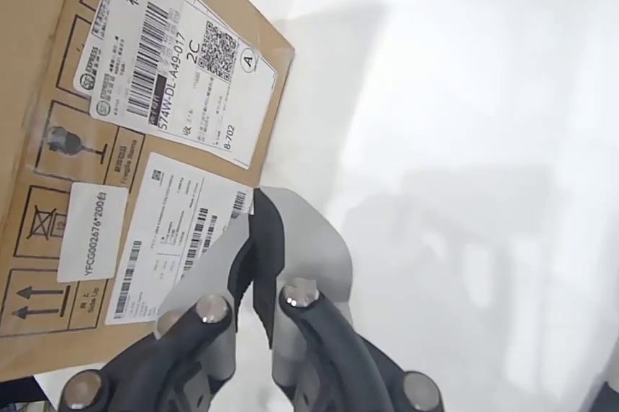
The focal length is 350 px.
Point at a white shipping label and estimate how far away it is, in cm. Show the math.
Location: (90, 244)
Edges: (84, 279), (100, 184)
Span in the image = sqrt((100 - 84)^2 + (279 - 184)^2) = 96 px
Physical span ≈ 5.0 cm
Depth = focal length * physical span / span in the image = 350 * 5.0 / 96 = 18.2 cm
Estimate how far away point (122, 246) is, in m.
0.189
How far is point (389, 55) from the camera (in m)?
0.217
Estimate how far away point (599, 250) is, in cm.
14.4
